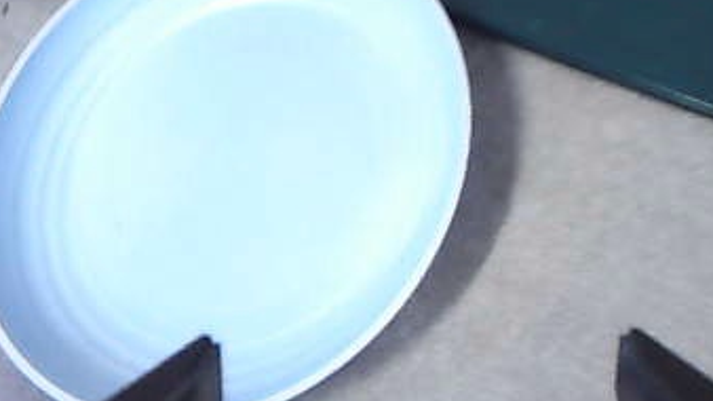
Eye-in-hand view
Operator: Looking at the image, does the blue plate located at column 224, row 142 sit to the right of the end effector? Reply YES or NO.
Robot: NO.
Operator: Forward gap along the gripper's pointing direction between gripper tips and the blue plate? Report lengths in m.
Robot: 0.251 m.
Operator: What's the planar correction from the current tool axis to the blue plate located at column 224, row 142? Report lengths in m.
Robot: 0.078 m to the left / 0.069 m down.
